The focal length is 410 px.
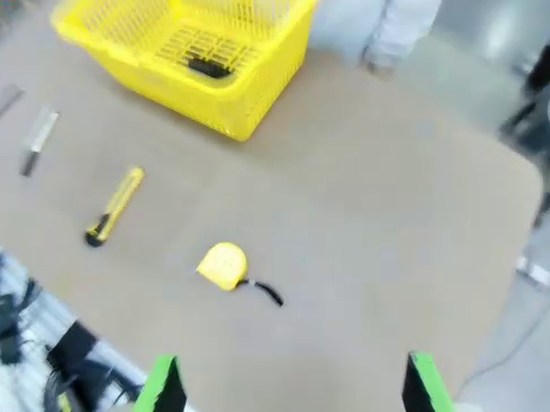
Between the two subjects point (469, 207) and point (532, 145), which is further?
point (532, 145)

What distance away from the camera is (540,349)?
50.91 inches

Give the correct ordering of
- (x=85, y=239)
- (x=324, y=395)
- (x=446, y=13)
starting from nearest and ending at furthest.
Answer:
(x=324, y=395)
(x=85, y=239)
(x=446, y=13)

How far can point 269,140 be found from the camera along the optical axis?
64.1cm

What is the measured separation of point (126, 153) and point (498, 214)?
0.608 metres

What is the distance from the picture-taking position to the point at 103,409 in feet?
2.135

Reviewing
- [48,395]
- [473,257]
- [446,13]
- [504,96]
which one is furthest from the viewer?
[446,13]

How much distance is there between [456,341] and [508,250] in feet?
0.531

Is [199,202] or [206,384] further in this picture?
[199,202]

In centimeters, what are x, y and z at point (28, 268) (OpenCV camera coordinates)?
(-42.2, 9.9, 61.3)

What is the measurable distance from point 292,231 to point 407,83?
1389 mm

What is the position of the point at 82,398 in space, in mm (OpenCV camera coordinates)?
(-363, 350, 649)

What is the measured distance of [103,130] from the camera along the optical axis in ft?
2.235

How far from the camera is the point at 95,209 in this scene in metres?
0.633

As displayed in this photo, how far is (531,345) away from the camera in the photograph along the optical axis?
1.304 meters

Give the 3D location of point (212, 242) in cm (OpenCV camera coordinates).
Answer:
(-9.2, 5.3, 59.6)

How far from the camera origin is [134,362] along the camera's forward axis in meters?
0.547

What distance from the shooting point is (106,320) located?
1.877 feet

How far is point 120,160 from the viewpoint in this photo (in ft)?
2.159

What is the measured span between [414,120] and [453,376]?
397 mm

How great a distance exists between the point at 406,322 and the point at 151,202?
1.382 ft

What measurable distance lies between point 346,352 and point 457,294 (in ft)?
0.590

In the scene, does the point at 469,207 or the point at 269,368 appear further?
the point at 469,207
